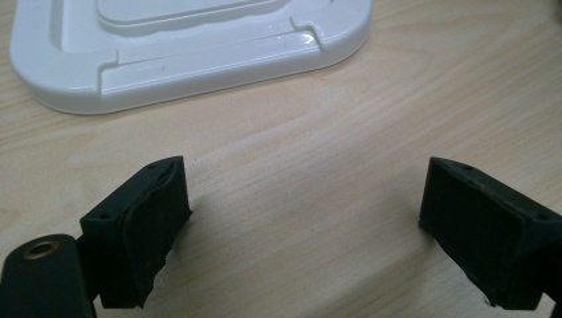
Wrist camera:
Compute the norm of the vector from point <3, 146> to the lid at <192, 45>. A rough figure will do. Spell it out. Nine centimetres.
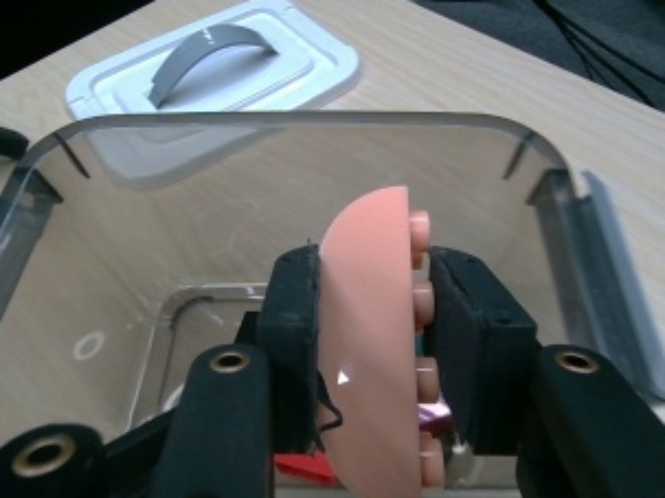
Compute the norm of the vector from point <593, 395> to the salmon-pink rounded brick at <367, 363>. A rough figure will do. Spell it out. Four centimetres.
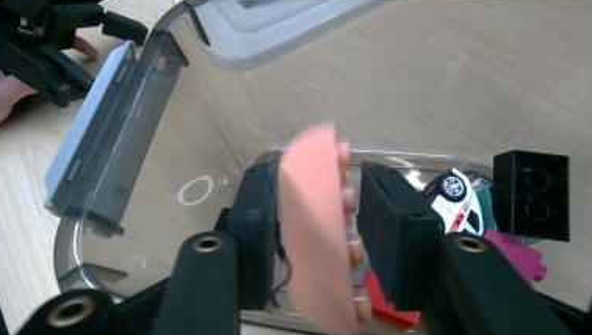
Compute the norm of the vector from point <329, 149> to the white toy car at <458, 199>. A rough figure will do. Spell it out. Thirteen centimetres.
